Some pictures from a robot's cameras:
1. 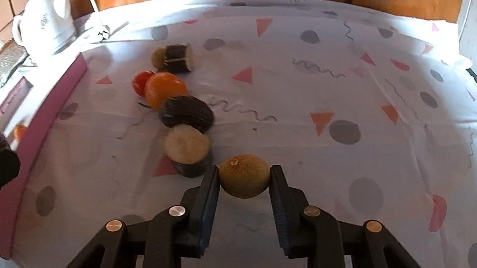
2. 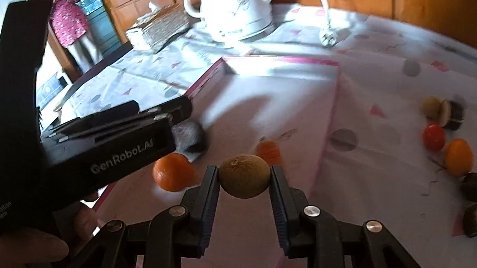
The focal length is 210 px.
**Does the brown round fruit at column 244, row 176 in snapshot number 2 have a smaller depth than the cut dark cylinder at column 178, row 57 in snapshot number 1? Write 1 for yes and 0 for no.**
1

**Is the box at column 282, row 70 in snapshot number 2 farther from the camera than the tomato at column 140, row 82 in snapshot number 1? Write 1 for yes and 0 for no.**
1

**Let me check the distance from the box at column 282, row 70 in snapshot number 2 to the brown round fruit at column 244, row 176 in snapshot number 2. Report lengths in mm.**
220 millimeters

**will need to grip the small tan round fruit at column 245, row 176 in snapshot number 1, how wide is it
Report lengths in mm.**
28 millimeters

